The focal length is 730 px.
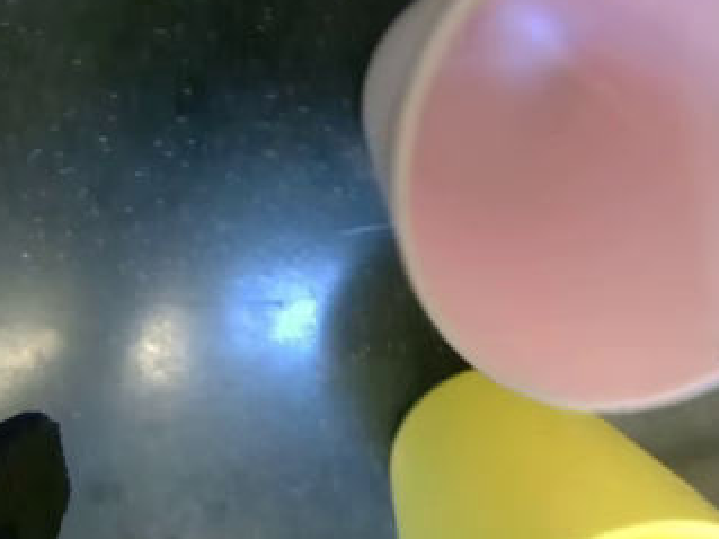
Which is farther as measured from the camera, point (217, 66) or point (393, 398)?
point (393, 398)

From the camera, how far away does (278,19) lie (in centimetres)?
16.5

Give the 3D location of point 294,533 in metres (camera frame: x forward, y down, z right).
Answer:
(0.207, 0.074, -0.018)

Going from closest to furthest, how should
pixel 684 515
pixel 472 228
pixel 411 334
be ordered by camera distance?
pixel 684 515 < pixel 472 228 < pixel 411 334

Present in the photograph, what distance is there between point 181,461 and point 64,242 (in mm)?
65

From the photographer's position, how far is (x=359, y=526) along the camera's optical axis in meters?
0.21

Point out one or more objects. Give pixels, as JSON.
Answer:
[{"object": "pink cup", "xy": [636, 136]}]

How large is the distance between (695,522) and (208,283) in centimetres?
11.7

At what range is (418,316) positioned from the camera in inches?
7.75

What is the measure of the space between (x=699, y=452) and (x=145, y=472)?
17.1 centimetres

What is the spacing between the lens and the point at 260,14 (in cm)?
16.4

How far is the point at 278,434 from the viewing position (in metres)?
0.20

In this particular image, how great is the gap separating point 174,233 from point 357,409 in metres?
0.07

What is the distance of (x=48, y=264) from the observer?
16.9 centimetres

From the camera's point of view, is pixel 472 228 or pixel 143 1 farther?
pixel 472 228

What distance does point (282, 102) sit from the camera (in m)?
0.17

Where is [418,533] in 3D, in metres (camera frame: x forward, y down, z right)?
(0.162, 0.058, 0.013)

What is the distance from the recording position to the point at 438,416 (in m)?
0.19
